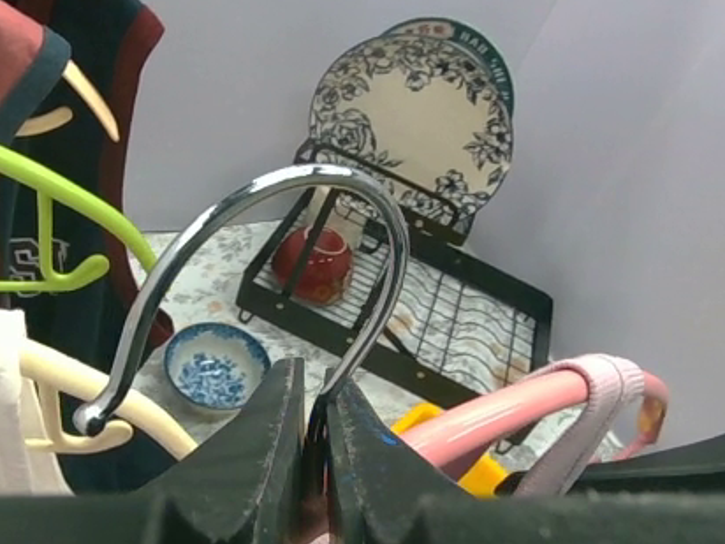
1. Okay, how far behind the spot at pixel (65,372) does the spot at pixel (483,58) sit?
60.1 centimeters
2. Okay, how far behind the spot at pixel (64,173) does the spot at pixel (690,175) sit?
44.7 centimeters
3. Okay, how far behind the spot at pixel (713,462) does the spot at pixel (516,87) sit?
85.6 centimeters
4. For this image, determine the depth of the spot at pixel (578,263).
103.8 centimeters
